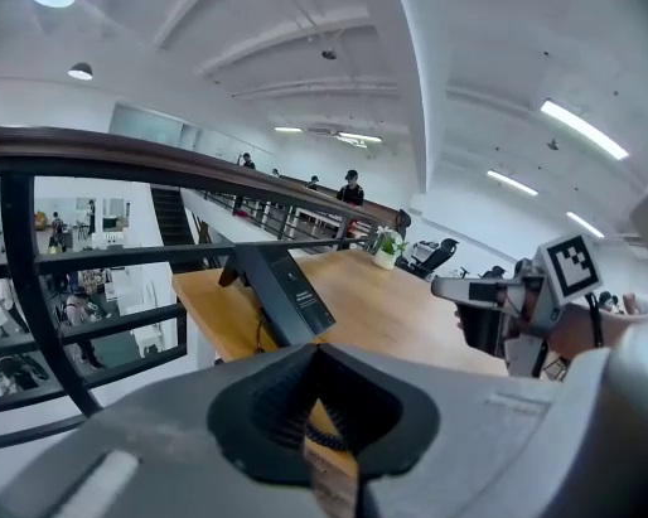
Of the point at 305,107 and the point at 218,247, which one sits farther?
the point at 305,107

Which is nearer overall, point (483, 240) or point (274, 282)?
point (274, 282)

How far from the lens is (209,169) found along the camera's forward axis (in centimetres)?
33.1

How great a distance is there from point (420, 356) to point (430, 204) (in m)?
5.523

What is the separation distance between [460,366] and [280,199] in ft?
2.131

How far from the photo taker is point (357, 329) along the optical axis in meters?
0.391

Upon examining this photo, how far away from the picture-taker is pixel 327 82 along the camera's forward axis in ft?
9.862

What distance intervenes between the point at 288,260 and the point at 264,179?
0.253 m

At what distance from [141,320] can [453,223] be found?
5.928 metres

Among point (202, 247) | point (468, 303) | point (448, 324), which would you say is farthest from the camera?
point (448, 324)

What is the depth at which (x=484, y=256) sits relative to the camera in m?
4.288

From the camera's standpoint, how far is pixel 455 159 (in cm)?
411.0

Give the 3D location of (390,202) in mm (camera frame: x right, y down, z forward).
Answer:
(1909, -1606, 5199)

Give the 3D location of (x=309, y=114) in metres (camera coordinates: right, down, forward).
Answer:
(-0.364, -4.107, 4.549)

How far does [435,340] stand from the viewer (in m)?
0.443

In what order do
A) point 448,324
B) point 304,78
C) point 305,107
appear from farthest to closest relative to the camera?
point 305,107 → point 304,78 → point 448,324

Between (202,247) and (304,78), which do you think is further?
(304,78)

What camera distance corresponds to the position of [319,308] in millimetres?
334

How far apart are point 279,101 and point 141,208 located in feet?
14.389

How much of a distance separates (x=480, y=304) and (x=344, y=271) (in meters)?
0.555

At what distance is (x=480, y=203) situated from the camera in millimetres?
4182

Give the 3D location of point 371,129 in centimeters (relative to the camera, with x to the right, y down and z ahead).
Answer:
(128.5, -338.1, 432.2)

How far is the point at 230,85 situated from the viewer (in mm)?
3745
